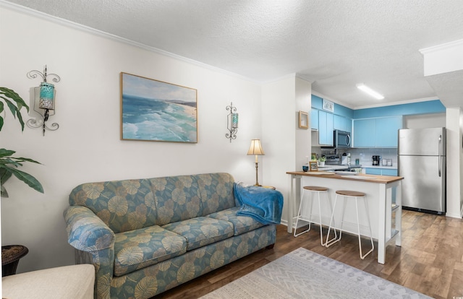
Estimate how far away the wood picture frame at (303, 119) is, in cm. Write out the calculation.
Edges: (303, 111), (303, 129)
Physical size ~ 29.5 cm
Size in the image = 129 - 111 = 18 px
Focal length ~ 250 px
Depth = focal length * physical size / size in the image = 250 * 29.5 / 18 = 409.7 cm
